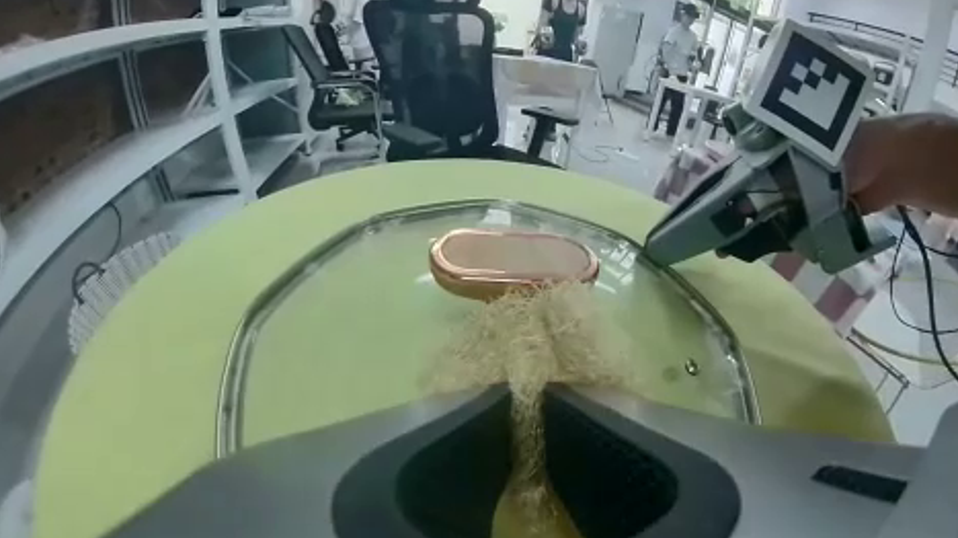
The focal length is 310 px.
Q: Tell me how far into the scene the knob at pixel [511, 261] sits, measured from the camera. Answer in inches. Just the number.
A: 5.1
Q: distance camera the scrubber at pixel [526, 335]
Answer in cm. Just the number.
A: 12.0
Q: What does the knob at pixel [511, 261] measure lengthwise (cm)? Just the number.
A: 7.3
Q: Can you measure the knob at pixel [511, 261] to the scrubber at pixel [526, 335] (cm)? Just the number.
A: 3.1
